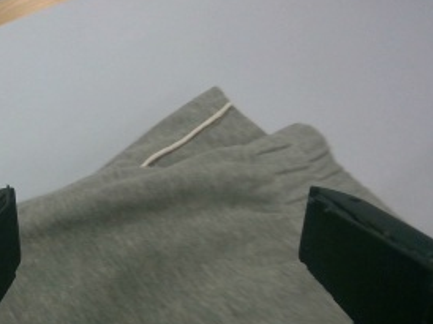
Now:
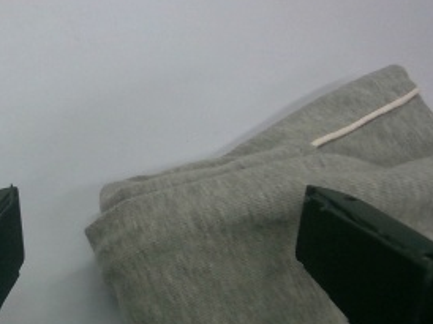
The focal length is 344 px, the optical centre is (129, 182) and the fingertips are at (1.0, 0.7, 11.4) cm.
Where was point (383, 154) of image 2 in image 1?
[212, 155]
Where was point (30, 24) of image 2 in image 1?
out of view
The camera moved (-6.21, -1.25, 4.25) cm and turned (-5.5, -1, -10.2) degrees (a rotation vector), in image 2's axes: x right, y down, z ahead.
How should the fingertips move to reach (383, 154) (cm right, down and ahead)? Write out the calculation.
In image 1: (212, 155)
Lens distortion: small
Without the rotation = (212, 155) rotated by (5.5, 1, 10.2) degrees = (226, 137)
Shift in x = 226 - 383 = -157 px
Pixels from centre = 226 - 129 = 97 px
Depth = (focal length * move right - pixels from centre * move ahead) / shift = (344 * (-6.21) - 97 * 4.25) / (-157) = (-2136.24 - 412.25) / (-157) = -2548.49 / (-157) = 16.2 cm
Right of the camera = (x - centre x) * depth / focal length = (383 - 129) * 16.2 / 344 = 12.0 cm
Down from the camera = (y - centre y) * depth / focal length = (154 - 182) * 16.2 / 344 = -1.3 cm
From the fingertips = (right, down, depth) - fingertips = (12.0, -1.3, 16.2) - (1.0, 0.7, 11.4) = (11.0, -2.0, 4.8) cm
Is that point where the fingertips would close? no
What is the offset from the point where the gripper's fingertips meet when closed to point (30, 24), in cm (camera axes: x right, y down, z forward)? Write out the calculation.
In image 1: out of view, so can't triangulate
Estimated depth ~ 22.5 cm
Right of the camera = (x - centre x) * depth / focal length = (30 - 129) * 22.5 / 344 = -6.5 cm
Down from the camera = (y - centre y) * depth / focal length = (24 - 182) * 22.5 / 344 = -10.3 cm
From the fingertips = (right, down, depth) - fingertips = (-6.5, -10.3, 22.5) - (1.0, 0.7, 11.4) = (-7.5, -11.0, 11.1) cm
Is that point where the fingertips would close? no
